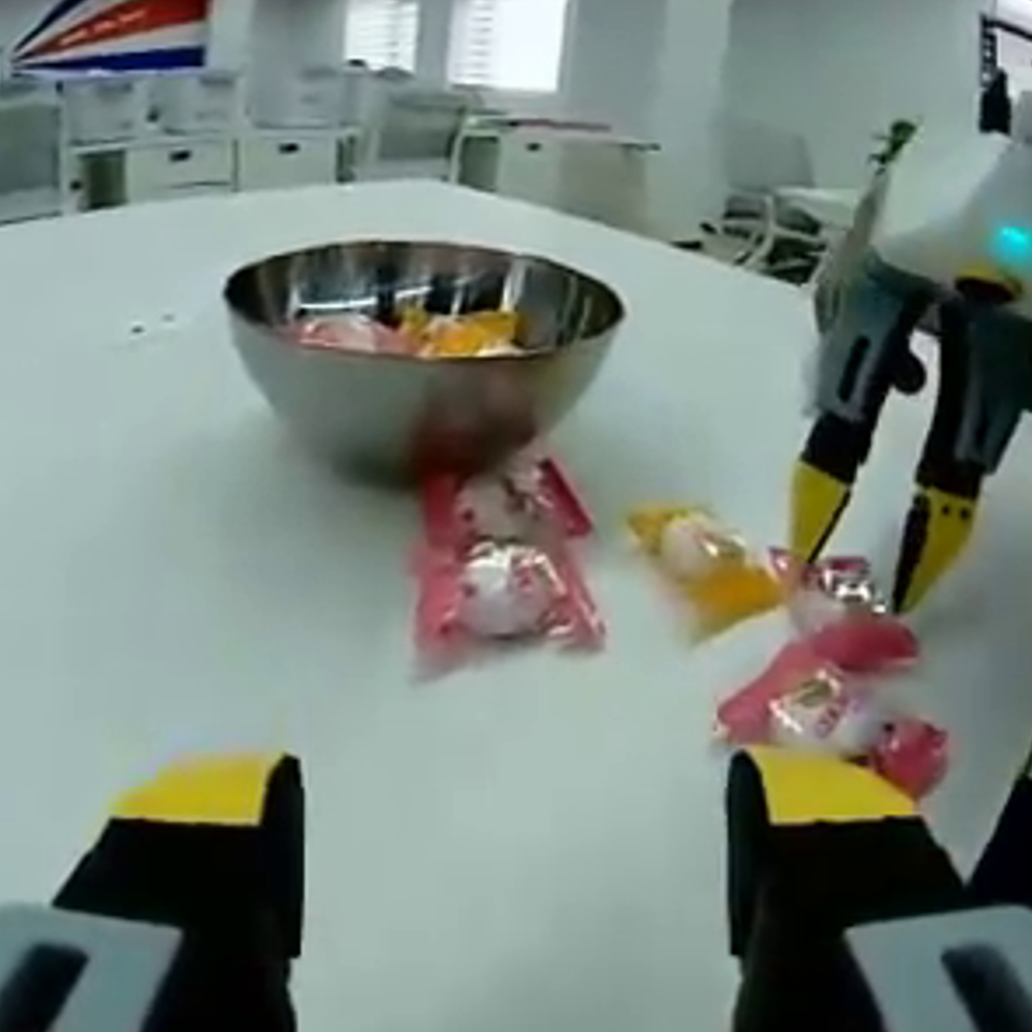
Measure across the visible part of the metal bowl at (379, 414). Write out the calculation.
Physical size ≈ 15.4 cm
Opposite edges: (246, 360), (599, 360)
Apparent size = 599 - 246 = 353 px
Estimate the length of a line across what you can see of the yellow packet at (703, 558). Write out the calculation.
Physical size ≈ 3.6 cm
Opposite edges: (669, 580), (741, 536)
Apparent size = √((741 - 669)² + (580 - 536)²) = 84 px
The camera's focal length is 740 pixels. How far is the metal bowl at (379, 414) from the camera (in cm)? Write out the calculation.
Depth = focal length × physical size / apparent size = 740 × 15.4 / 353 = 32.3 cm
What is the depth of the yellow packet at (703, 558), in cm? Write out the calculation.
Depth = focal length × physical size / apparent size = 740 × 3.6 / 84 = 31.7 cm
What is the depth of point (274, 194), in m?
1.121
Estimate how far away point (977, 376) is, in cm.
25.3
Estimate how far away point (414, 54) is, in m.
5.843
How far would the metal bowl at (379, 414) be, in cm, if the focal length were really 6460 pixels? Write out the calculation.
Depth = focal length × physical size / apparent size = 6460 × 15.4 / 353 = 281.8 cm
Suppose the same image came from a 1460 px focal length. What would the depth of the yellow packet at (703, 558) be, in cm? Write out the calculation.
Depth = focal length × physical size / apparent size = 1460 × 3.6 / 84 = 62.6 cm
